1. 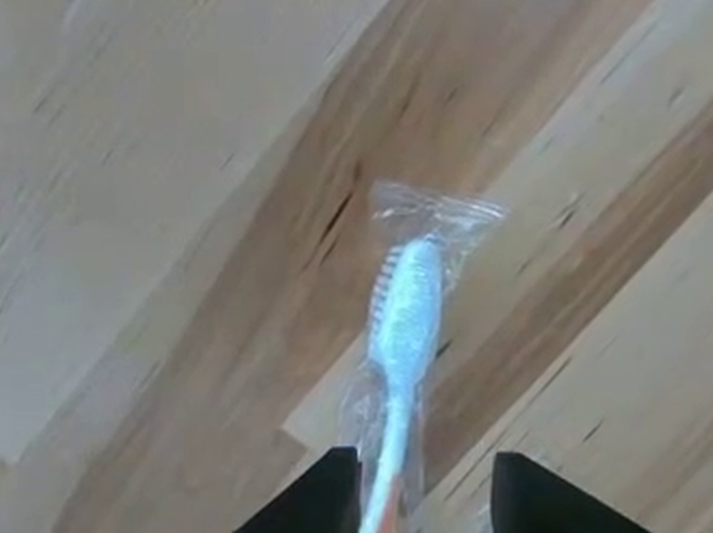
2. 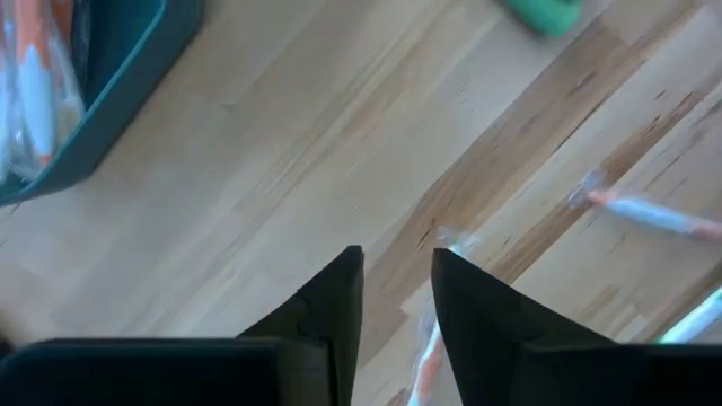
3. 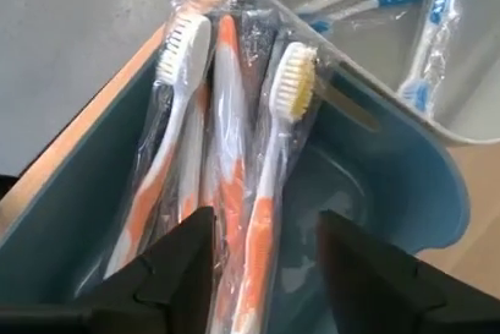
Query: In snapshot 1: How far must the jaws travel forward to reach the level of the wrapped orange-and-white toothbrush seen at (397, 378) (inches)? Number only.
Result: 2.6
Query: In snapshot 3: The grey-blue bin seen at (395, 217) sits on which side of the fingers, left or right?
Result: right
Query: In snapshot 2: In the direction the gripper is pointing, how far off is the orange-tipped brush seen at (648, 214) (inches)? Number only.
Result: 5.0
